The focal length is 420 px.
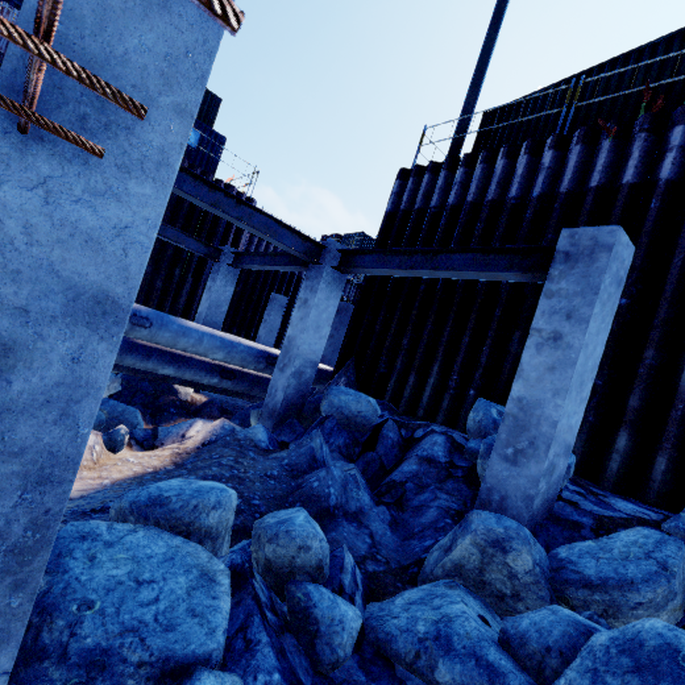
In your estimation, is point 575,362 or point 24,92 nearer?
point 24,92

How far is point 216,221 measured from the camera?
16.7 metres

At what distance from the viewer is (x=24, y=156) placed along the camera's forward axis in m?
1.43

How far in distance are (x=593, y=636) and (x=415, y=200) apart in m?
10.0

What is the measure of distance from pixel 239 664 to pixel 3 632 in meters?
1.18

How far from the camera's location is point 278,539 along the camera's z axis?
3.10 meters

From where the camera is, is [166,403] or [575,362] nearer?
[575,362]

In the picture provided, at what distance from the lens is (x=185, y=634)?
2028mm

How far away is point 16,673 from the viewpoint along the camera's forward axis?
6.31ft

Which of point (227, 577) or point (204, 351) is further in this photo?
point (204, 351)

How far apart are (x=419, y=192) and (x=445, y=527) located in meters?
8.43

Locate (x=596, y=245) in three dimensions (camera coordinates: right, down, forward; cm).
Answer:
(282, -107, 485)

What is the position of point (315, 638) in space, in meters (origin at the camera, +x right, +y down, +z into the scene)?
(-0.18, 1.97, 2.72)

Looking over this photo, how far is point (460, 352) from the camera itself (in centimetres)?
856

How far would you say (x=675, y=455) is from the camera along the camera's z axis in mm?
5791

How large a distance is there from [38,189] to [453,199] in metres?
9.51

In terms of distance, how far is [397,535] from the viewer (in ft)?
15.8

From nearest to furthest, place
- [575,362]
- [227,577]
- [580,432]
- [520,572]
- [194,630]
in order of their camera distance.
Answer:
[194,630] → [227,577] → [520,572] → [575,362] → [580,432]

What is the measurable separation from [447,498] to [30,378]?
4.86 metres

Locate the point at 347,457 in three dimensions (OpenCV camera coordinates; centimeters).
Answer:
(7, 194, 698)

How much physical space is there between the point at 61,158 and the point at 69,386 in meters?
0.84

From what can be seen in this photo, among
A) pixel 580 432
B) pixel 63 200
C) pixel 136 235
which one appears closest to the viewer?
pixel 63 200

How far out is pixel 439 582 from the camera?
11.5 feet
